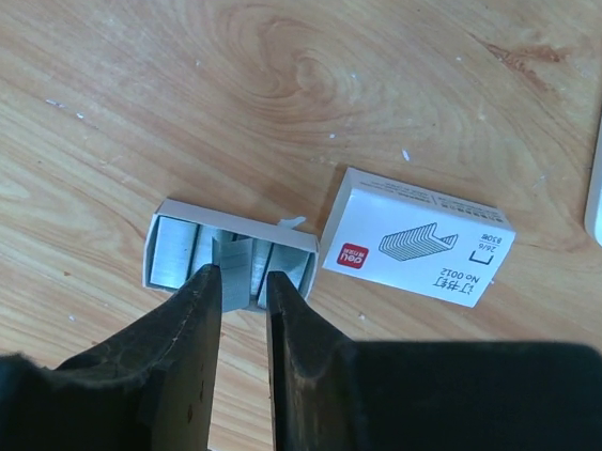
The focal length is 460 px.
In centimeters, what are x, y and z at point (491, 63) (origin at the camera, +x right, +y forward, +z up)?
(5.6, 14.1, 4.8)

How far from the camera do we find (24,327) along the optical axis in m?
0.179

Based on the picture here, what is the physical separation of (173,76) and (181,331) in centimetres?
8.5

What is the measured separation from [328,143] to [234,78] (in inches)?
1.43

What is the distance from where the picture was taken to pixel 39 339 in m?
0.182

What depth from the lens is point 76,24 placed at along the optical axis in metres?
0.131

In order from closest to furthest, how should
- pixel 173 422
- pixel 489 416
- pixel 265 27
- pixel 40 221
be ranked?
pixel 489 416, pixel 173 422, pixel 265 27, pixel 40 221

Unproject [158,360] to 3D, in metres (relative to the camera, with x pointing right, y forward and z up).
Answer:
(-0.023, 0.072, -0.022)

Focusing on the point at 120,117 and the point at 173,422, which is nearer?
the point at 173,422

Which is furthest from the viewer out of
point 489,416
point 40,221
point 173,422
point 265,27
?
point 40,221

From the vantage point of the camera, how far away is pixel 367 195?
140mm

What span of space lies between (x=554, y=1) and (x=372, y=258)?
89 mm

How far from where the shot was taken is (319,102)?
144 mm

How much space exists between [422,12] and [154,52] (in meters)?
0.080

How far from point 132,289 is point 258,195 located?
2.49 inches

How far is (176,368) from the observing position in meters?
0.078

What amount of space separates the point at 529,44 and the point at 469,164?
0.038 metres

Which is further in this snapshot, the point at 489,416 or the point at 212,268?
the point at 212,268

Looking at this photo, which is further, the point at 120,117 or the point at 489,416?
the point at 120,117

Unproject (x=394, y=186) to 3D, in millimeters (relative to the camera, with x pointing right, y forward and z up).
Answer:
(29, 149, 12)

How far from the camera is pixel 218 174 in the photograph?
0.503 ft

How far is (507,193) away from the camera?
0.524ft

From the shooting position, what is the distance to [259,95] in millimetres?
142
